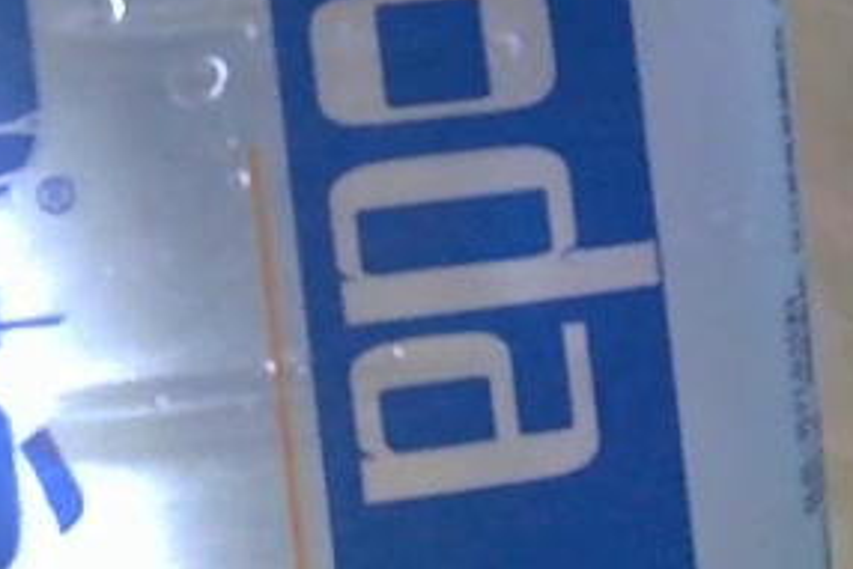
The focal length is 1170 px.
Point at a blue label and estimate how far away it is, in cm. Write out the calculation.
Position in the image: (469, 174)
Edges: (312, 354), (662, 313)
Size in the image = √((662 − 312)² + (354 − 313)²) = 352 px
Actual size ≈ 1.6 cm
Distance = focal length × actual size / size in the image = 1170 × 1.6 / 352 = 5.3 cm
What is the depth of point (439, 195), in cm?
5.2
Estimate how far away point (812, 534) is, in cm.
5.6
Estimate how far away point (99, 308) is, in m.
0.051
